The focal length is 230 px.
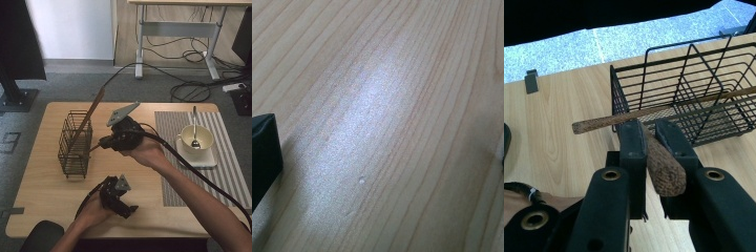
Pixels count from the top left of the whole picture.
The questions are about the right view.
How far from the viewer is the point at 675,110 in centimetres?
36.0

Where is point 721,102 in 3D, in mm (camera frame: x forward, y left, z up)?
(394, -158, 41)

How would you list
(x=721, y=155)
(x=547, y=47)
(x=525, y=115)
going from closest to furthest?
(x=721, y=155)
(x=525, y=115)
(x=547, y=47)

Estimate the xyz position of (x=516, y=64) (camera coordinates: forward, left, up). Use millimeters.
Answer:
(1330, 671, 362)

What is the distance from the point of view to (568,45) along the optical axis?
4.672 feet

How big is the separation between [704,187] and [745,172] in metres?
0.31

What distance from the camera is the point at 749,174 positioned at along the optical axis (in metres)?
0.34

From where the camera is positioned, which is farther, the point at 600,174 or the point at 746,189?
the point at 746,189

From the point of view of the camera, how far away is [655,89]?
0.42m

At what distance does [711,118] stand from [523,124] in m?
0.31

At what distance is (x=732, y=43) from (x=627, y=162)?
1.688 ft

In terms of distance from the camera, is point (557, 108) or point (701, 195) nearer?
point (701, 195)

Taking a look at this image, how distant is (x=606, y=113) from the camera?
1.281 ft

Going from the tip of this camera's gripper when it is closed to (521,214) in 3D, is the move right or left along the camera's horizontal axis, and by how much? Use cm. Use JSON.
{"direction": "left", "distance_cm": 3.5}

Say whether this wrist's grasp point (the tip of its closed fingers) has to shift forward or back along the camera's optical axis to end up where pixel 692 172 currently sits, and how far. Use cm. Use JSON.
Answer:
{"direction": "back", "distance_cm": 3.5}

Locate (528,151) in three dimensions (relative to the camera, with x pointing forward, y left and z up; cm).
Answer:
(35.0, 15.7, -4.0)

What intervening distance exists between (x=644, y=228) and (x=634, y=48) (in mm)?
1287

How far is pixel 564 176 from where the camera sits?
330mm

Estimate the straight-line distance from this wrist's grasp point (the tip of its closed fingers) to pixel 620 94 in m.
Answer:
0.12

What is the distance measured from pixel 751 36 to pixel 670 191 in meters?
0.56

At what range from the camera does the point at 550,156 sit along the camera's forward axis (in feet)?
1.14

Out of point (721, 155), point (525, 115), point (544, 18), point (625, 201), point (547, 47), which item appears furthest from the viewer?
point (547, 47)

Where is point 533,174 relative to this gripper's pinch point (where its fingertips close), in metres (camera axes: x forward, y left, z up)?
(0.218, 0.148, -0.065)

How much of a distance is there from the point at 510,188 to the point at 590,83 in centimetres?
23.2

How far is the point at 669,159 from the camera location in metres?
0.08

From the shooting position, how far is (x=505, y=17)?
1038 mm

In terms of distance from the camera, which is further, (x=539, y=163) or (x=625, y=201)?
(x=539, y=163)
